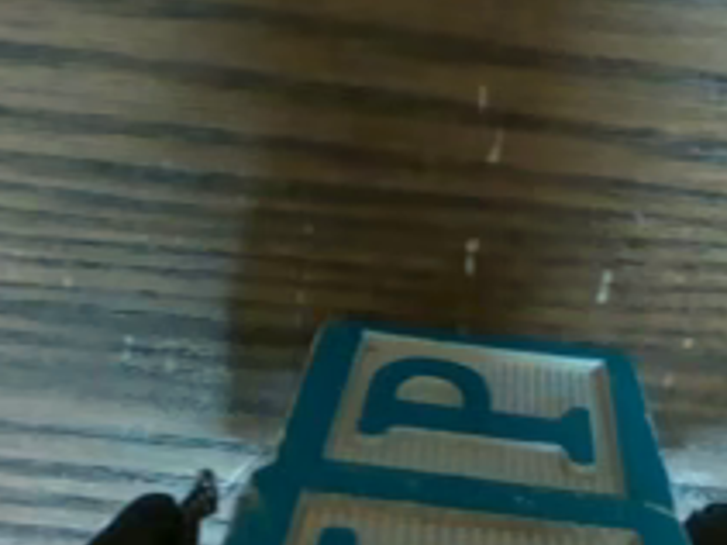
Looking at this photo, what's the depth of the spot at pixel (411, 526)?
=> Around 7.7 cm.
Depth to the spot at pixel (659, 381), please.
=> Around 10.7 cm.
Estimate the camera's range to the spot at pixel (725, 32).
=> Around 9.5 cm.
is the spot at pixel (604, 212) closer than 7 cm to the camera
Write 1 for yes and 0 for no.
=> 0
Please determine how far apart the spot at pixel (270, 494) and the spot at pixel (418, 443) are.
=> Around 1.3 cm.
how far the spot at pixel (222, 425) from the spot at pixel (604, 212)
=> Around 4.3 cm.
